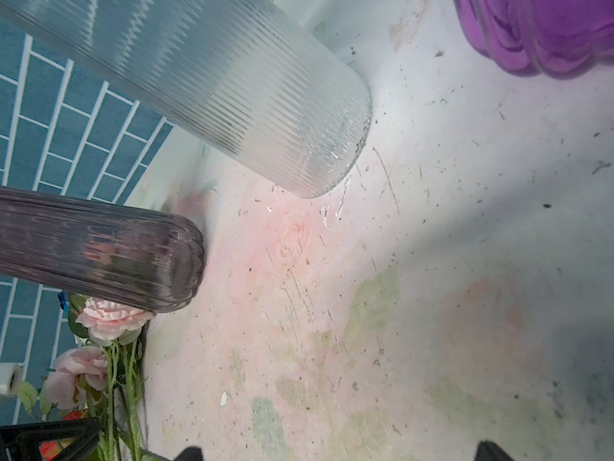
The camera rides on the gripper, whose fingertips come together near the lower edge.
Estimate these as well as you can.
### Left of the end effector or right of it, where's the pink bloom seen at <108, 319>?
Left, I think.

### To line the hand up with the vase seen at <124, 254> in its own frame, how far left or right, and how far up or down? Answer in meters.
The gripper should go 0.199 m to the left and 0.028 m down.

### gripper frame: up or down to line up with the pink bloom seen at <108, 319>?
Move down.

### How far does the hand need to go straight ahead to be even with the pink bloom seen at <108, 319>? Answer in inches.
9.7 in or so.

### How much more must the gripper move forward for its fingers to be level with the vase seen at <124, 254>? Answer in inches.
8.3 in forward.

